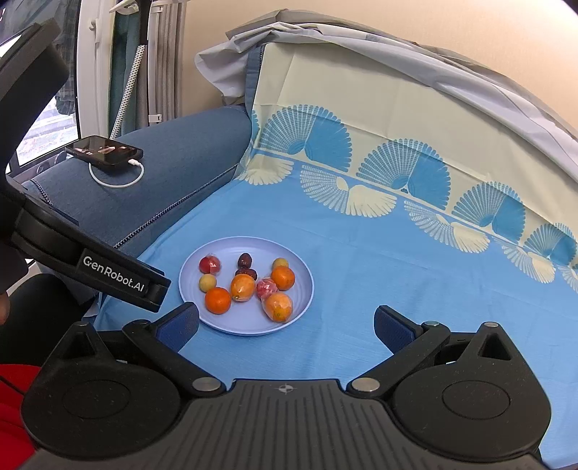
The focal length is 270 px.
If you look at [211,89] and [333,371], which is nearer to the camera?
[333,371]

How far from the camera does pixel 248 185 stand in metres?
0.677

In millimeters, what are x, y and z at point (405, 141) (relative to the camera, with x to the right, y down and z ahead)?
(321, -273, 647)

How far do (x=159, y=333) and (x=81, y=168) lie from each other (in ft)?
1.288

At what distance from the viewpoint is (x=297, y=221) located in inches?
22.73

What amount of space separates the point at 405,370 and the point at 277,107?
761 millimetres

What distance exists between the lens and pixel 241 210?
581 mm

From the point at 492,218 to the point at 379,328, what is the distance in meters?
0.767

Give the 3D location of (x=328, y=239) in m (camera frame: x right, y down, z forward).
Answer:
(0.083, -0.007, 0.541)

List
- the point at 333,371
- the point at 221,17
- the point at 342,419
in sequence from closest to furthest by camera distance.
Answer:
the point at 342,419
the point at 333,371
the point at 221,17

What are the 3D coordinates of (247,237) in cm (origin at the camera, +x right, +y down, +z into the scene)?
(-6.9, -0.9, 46.5)

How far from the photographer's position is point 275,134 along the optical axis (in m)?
0.724

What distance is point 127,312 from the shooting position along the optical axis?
1.065 ft

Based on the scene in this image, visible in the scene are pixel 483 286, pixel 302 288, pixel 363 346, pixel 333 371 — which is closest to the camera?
pixel 333 371

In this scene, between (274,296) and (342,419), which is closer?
(342,419)

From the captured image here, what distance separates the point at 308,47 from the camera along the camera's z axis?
2.039ft

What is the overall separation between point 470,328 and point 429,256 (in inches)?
7.68

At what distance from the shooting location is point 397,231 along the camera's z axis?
0.592 meters

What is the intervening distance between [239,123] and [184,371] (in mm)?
734

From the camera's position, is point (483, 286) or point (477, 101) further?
point (477, 101)

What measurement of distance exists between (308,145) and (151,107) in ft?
1.901

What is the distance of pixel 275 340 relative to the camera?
1.106 ft

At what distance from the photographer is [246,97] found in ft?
2.389
